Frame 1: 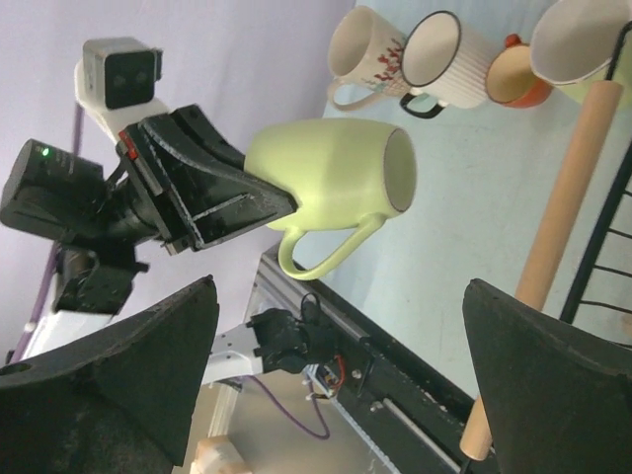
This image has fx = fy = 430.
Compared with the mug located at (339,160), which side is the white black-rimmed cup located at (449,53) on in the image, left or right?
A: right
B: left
A
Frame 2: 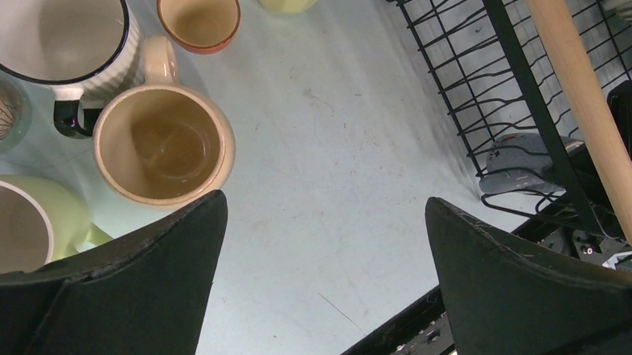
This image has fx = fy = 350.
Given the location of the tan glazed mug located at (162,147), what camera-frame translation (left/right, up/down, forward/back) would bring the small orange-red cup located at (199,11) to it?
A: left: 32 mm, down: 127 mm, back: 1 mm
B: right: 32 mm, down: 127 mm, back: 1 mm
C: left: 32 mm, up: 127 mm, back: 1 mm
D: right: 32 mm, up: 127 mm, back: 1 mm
A
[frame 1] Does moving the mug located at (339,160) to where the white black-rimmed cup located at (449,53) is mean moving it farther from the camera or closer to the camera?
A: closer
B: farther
B
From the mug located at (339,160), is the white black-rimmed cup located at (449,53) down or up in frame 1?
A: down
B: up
B
